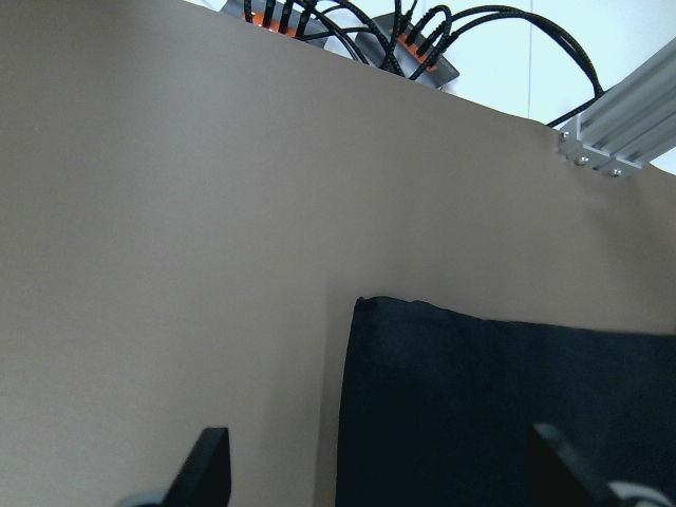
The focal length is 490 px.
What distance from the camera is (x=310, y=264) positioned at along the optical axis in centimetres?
32.5

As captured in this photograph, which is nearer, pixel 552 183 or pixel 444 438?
pixel 444 438

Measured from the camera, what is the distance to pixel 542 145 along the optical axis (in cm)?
42.2

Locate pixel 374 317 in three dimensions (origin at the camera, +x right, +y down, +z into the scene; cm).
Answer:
(2.3, 4.0, 31.6)

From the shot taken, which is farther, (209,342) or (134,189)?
(134,189)

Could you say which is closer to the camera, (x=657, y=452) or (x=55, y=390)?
(x=55, y=390)

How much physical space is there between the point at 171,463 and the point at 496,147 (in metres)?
0.331

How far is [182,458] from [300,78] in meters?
0.274

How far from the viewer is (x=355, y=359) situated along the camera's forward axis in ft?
1.005

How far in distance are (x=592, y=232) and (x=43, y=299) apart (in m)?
0.399

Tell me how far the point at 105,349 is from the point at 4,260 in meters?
0.076

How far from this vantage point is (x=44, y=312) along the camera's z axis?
10.60 inches

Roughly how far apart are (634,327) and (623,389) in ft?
0.183

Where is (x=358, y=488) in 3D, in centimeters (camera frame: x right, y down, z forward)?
(1.1, 13.0, 27.4)

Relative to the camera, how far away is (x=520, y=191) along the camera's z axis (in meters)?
0.399

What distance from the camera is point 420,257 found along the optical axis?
1.155 ft

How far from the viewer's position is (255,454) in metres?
0.268

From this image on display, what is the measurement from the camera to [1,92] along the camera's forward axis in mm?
305

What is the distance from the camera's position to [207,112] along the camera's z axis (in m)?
0.343

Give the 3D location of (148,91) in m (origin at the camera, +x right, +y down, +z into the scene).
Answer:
(-0.130, -0.112, 0.336)

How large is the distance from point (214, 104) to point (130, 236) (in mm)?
114

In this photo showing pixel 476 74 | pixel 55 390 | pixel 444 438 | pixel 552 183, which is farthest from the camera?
pixel 476 74

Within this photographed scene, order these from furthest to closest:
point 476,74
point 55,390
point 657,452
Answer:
point 476,74
point 657,452
point 55,390
